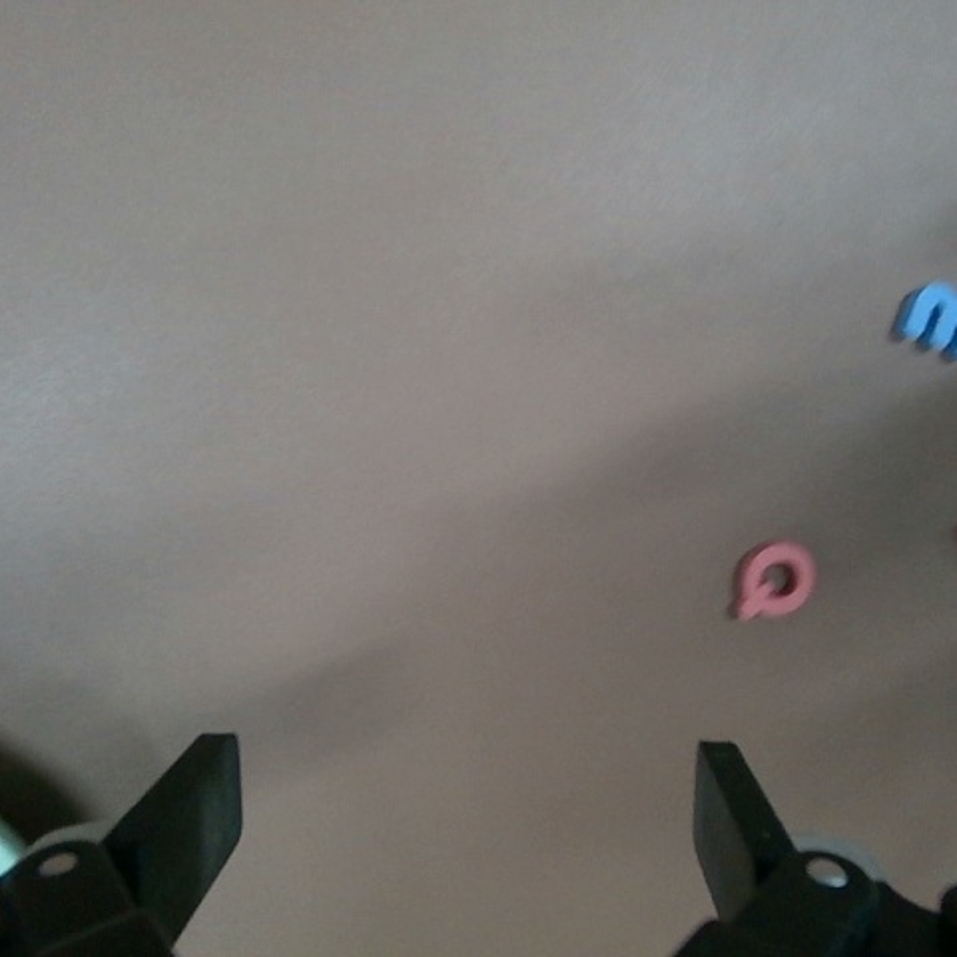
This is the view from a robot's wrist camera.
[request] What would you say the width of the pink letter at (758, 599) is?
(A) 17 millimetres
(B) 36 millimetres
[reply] B
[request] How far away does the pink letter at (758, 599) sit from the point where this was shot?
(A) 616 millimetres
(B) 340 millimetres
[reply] B
